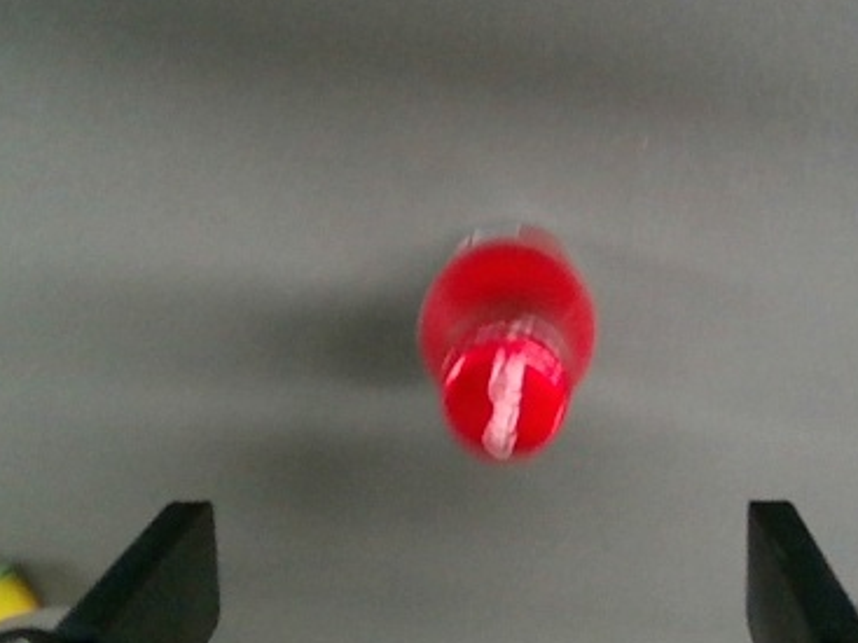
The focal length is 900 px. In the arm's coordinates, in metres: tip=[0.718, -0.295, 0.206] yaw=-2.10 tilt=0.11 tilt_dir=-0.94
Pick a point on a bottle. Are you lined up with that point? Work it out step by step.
Bottle: at (520, 372)
Spot straight below the gripper: (476, 428)
Gap right in the picture ~ 0.009 m
Gap up in the picture ~ 0.014 m
Picture right, in the arm's axes = (cos(yaw), sin(yaw)) = (cos(-2.10), sin(-2.10)) = (-0.505, -0.863)
Picture up, in the arm's axes = (-sin(yaw), cos(yaw)) = (0.863, -0.505)
Move = gap right * picture right + gap up * picture up = 0.009 * (-0.505, -0.863) + 0.014 * (0.863, -0.505) = (0.008, -0.015) m
Goal = tip + move = (0.718, -0.295) + (0.008, -0.015) = (0.726, -0.310) m
Distance to move = sqrt(0.008**2 + (-0.015)**2) = 0.017 m
Lined up (within 0.02 m)? 0.017 < 0.02, so yes
